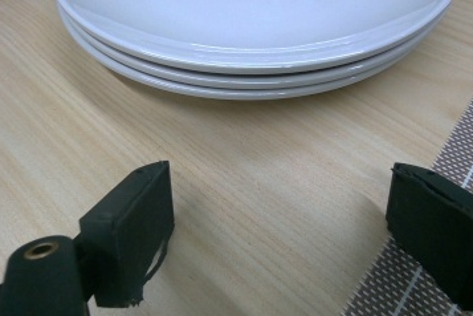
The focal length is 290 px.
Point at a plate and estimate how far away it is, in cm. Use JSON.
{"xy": [229, 36], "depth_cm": 14.6}
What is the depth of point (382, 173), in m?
0.112
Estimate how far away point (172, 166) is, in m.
0.115
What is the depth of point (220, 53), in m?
0.101
